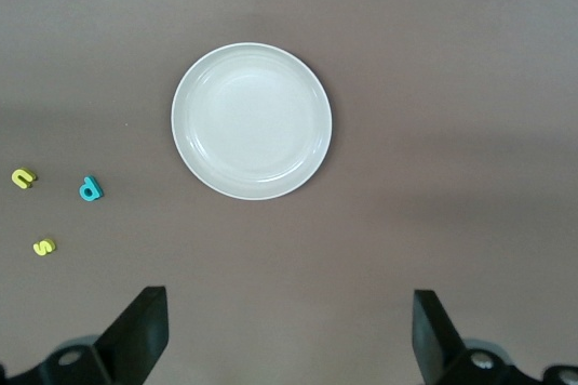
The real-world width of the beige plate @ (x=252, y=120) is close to 20.1 centimeters.
